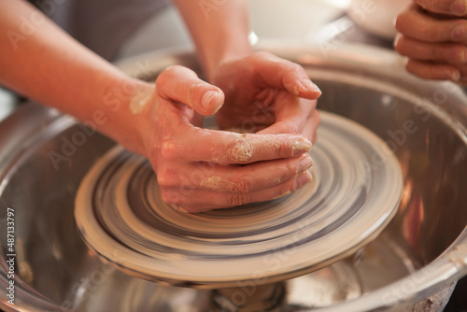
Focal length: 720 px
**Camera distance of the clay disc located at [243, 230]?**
Roughly 64.2 cm

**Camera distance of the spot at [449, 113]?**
Roughly 75.6 cm

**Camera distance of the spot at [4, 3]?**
Roughly 75.2 cm

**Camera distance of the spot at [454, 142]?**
Roughly 73.5 cm

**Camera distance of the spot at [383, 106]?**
Roughly 83.2 cm

